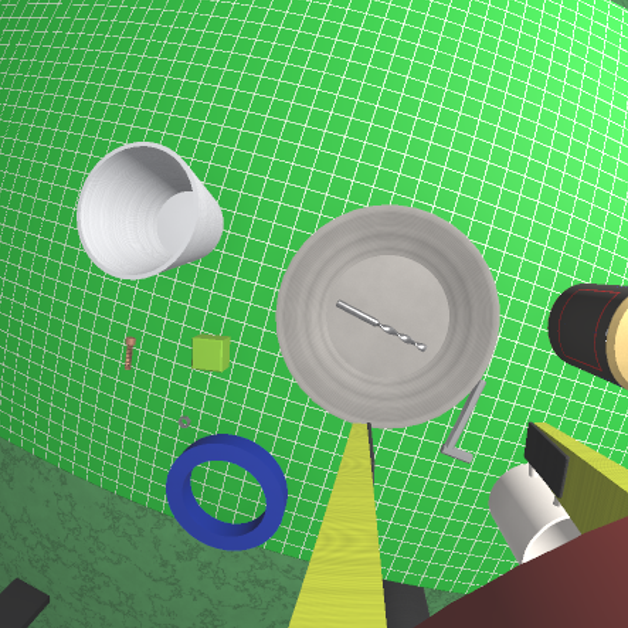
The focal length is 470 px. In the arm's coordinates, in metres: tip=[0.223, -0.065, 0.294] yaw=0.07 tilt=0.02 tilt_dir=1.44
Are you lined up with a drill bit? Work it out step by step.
Drill bit: at (376, 322)
Where the gripper would land: (389, 337)
Offset right in the picture: about -0.011 m
Offset up in the picture: about 0.012 m
Picture right, in the arm's axes = (cos(yaw), sin(yaw)) = (cos(0.07), sin(0.07)) = (0.998, 0.070)
Picture up, in the arm's axes = (-sin(yaw), cos(yaw)) = (-0.070, 0.998)
Move = offset right * picture right + offset up * picture up = -0.011 * (0.998, 0.070) + 0.012 * (-0.070, 0.998) = (-0.012, 0.011) m
Goal = tip + move = (0.223, -0.065) + (-0.012, 0.011) = (0.211, -0.054) m
Length of the move = sqrt((-0.012)^2 + 0.011^2) = 0.016 m
Lined up (within 0.02 m)? 0.016 < 0.02, so yes
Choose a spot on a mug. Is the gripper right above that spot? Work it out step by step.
Mug: at (529, 513)
Where the gripper would land: (389, 337)
Offset right in the picture: about 0.109 m
Offset up in the picture: about -0.127 m
Picture right, in the arm's axes = (cos(yaw), sin(yaw)) = (cos(0.07), sin(0.07)) = (0.998, 0.070)
Picture up, in the arm's axes = (-sin(yaw), cos(yaw)) = (-0.070, 0.998)
Move = offset right * picture right + offset up * picture up = 0.109 * (0.998, 0.070) + (-0.127) * (-0.070, 0.998) = (0.118, -0.119) m
Goal = tip + move = (0.223, -0.065) + (0.118, -0.119) = (0.341, -0.184) m
Length of the move = sqrt(0.118^2 + (-0.119)^2) = 0.168 m
Lined up (within 0.02 m)? 0.168 >= 0.02, so no
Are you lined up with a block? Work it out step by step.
Block: at (210, 353)
Where the gripper would land: (389, 337)
Offset right in the picture: about -0.142 m
Offset up in the picture: about -0.015 m
Picture right, in the arm's axes = (cos(yaw), sin(yaw)) = (cos(0.07), sin(0.07)) = (0.998, 0.070)
Picture up, in the arm's axes = (-sin(yaw), cos(yaw)) = (-0.070, 0.998)
Move = offset right * picture right + offset up * picture up = -0.142 * (0.998, 0.070) + (-0.015) * (-0.070, 0.998) = (-0.141, -0.025) m
Goal = tip + move = (0.223, -0.065) + (-0.141, -0.025) = (0.082, -0.090) m
Length of the move = sqrt((-0.141)^2 + (-0.025)^2) = 0.143 m
Lined up (within 0.02 m)? 0.143 >= 0.02, so no
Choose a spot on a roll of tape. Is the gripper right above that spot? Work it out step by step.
Roll of tape: at (206, 522)
Where the gripper would land: (389, 337)
Offset right in the picture: about -0.159 m
Offset up in the picture: about -0.176 m
Picture right, in the arm's axes = (cos(yaw), sin(yaw)) = (cos(0.07), sin(0.07)) = (0.998, 0.070)
Picture up, in the arm's axes = (-sin(yaw), cos(yaw)) = (-0.070, 0.998)
Move = offset right * picture right + offset up * picture up = -0.159 * (0.998, 0.070) + (-0.176) * (-0.070, 0.998) = (-0.146, -0.187) m
Goal = tip + move = (0.223, -0.065) + (-0.146, -0.187) = (0.077, -0.252) m
Length of the move = sqrt((-0.146)^2 + (-0.187)^2) = 0.237 m
Lined up (within 0.02 m)? 0.237 >= 0.02, so no
